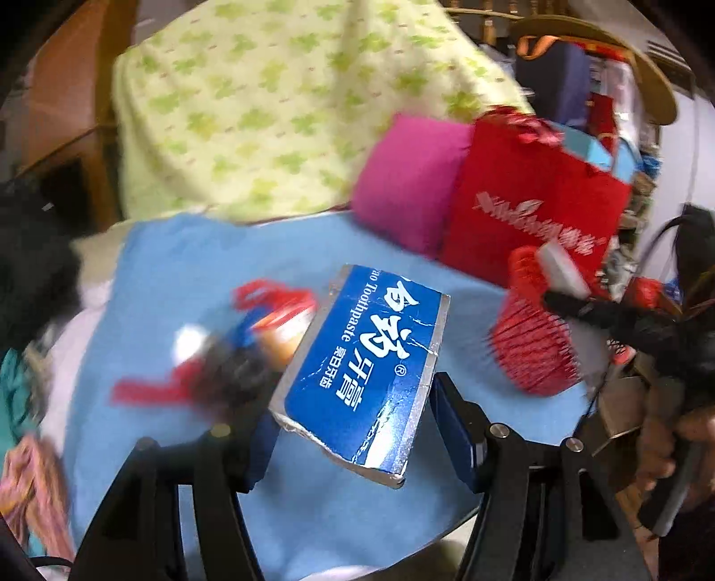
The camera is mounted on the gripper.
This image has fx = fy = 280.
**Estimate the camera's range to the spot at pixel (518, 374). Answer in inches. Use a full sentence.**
From where the picture was taken, the spot at pixel (518, 374) is about 12.8 inches away.

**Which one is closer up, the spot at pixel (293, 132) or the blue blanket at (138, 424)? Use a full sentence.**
Comparing how far the spot at pixel (293, 132) and the blue blanket at (138, 424) are from the camera, the nearer is the blue blanket at (138, 424).

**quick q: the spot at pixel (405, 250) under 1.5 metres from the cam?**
Yes

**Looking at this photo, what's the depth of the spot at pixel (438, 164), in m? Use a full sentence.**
Relative to the camera, the spot at pixel (438, 164) sits at a depth of 0.529 metres.

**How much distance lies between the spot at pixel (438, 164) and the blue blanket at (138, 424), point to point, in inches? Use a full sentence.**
The segment joining the spot at pixel (438, 164) and the blue blanket at (138, 424) has a length of 28.2 inches.

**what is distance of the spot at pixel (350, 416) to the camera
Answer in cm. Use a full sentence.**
The distance between the lens and the spot at pixel (350, 416) is 8.8 centimetres.

